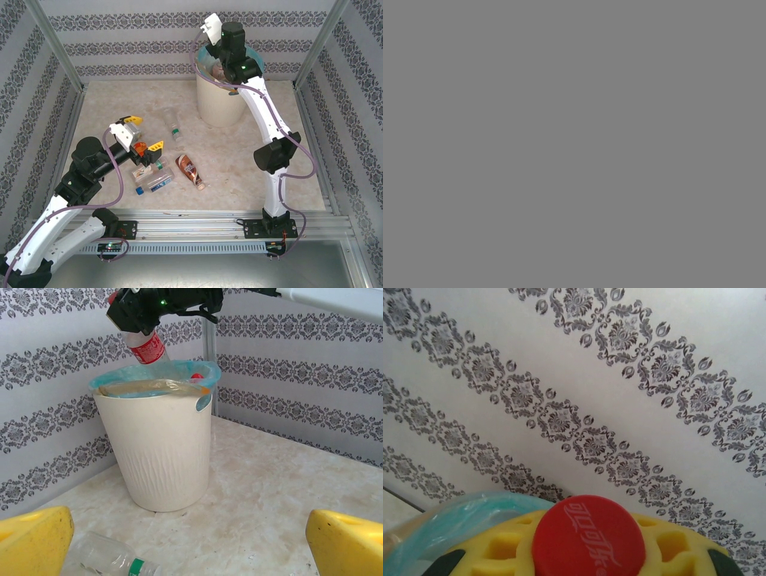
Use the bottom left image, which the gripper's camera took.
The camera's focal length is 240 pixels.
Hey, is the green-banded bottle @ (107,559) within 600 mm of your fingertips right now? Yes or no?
Yes.
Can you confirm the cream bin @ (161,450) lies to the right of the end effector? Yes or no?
No.
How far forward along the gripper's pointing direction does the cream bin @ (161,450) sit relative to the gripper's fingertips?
0.329 m.
